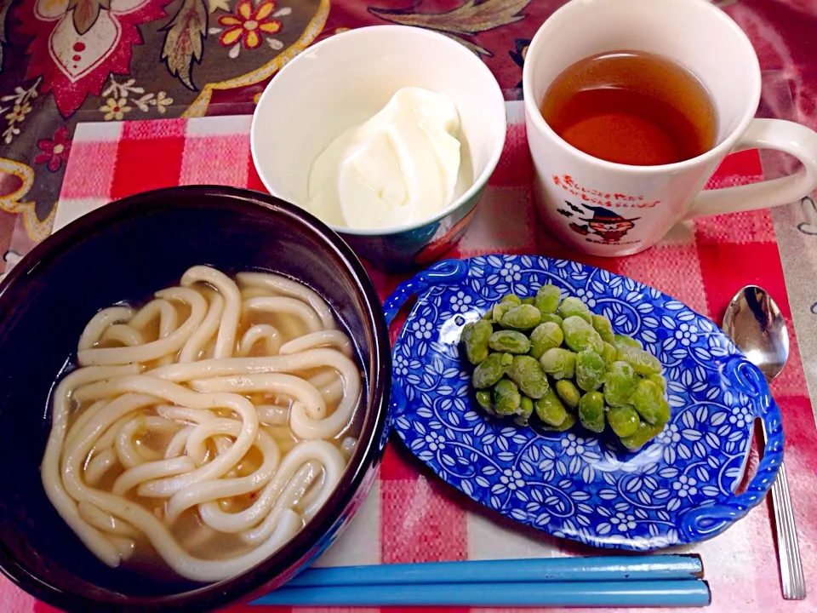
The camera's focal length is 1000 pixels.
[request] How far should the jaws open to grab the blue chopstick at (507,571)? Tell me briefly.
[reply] The blue chopstick at (507,571): about 8 mm.
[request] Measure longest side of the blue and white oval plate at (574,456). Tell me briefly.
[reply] Estimated 172 mm.
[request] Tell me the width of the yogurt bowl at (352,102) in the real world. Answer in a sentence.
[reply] My estimate is 106 mm.
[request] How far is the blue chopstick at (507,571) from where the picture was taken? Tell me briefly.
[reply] Around 407 mm.
